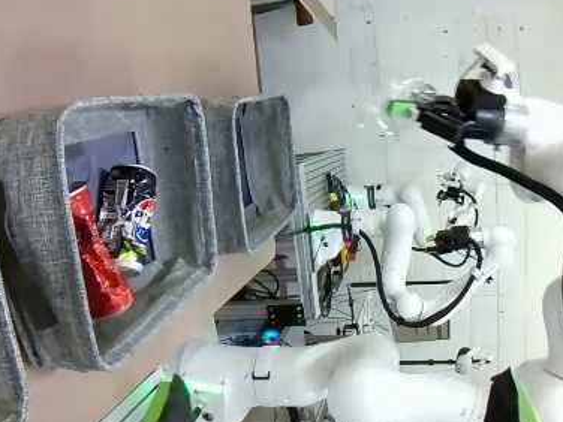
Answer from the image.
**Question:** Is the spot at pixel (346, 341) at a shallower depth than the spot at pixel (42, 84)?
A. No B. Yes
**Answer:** A.

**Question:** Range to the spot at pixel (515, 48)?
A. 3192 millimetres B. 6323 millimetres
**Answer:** A.

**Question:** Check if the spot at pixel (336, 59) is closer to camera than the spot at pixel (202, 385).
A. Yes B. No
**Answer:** B.

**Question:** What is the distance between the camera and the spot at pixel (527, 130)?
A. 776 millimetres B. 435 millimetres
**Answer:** A.

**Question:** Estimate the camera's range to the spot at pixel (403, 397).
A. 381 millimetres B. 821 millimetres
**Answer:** B.

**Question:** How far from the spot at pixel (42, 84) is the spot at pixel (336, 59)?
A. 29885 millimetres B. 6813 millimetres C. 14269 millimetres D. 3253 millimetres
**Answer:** D.

